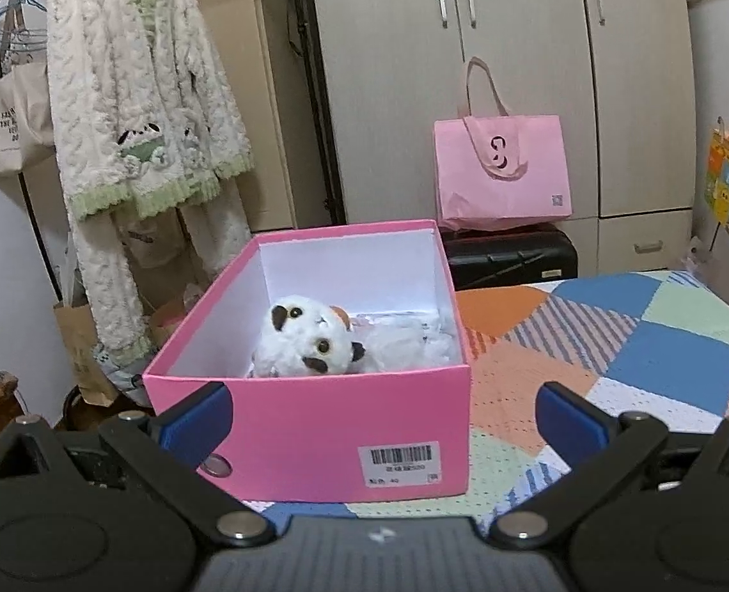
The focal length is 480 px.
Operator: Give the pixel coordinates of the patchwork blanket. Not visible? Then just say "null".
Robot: [675, 354]
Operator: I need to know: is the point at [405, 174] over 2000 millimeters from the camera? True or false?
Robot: false
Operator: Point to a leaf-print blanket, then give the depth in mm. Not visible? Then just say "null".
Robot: null
